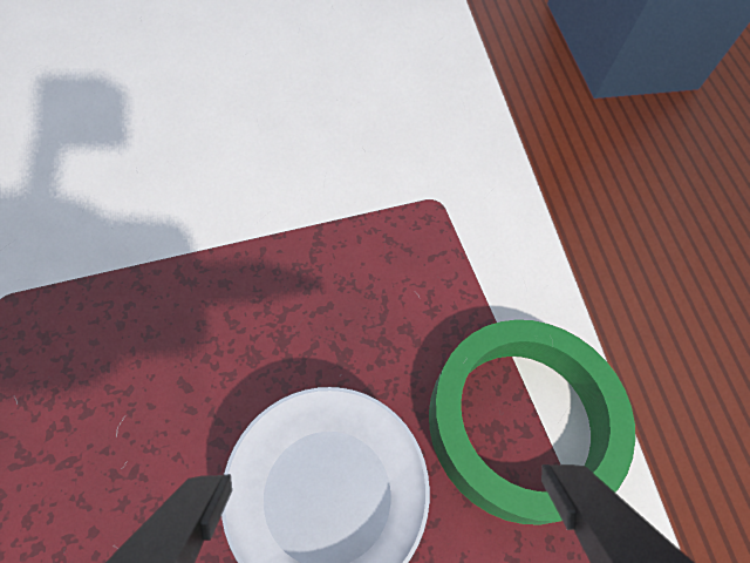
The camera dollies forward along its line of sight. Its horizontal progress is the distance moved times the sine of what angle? 28°
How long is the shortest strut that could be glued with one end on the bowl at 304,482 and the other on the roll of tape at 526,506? 1.6 cm
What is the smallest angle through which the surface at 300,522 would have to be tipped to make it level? 0°
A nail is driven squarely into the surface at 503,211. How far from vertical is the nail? 0°
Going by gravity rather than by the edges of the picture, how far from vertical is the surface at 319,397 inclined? 15°
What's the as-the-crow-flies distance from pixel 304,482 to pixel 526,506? 10.7 cm
